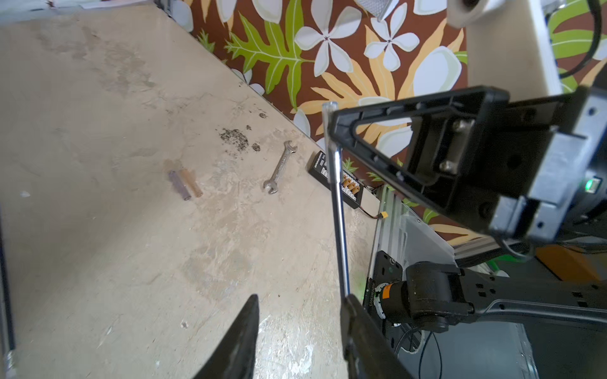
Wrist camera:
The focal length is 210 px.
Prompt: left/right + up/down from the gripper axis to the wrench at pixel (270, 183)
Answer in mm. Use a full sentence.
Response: Aligning the claw with the wrench at pixel (270, 183) in gripper coordinates takes 60 mm left and 93 mm down.

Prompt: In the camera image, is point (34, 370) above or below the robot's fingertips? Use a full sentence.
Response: Point (34, 370) appears below the robot's fingertips in the camera image.

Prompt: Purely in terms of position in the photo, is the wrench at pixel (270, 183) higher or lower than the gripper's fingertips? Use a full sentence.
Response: The wrench at pixel (270, 183) is higher in the photo.

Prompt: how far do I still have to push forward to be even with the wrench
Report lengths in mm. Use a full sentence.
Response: For the fingertips to be even with the wrench, the arm must advance 310 mm.

